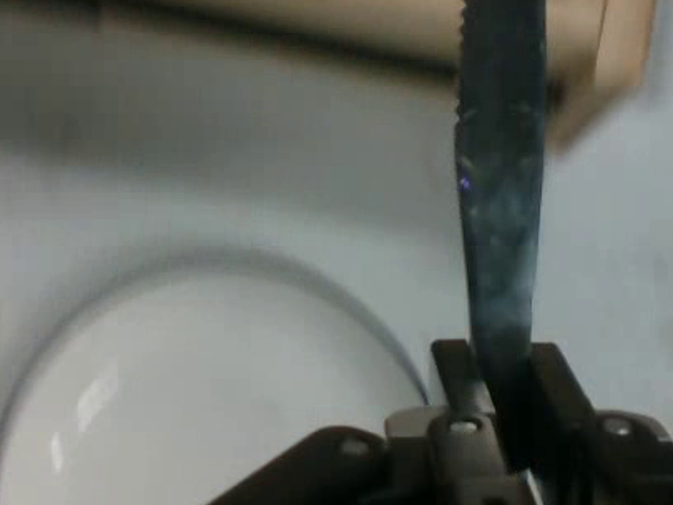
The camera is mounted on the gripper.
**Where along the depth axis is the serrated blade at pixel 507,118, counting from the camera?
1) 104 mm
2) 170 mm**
2) 170 mm

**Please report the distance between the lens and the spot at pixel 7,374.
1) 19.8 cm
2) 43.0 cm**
2) 43.0 cm

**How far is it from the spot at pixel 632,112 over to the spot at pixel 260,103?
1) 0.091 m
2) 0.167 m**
2) 0.167 m

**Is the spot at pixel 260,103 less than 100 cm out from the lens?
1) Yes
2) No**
1) Yes

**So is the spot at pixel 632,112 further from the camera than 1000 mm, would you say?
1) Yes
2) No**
2) No

